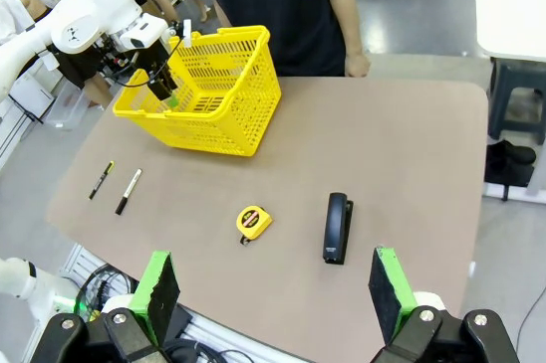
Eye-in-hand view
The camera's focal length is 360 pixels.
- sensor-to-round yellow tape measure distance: 67.8 cm
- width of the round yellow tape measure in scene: 5.9 cm
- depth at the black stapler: 58.6 cm
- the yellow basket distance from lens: 63.9 cm
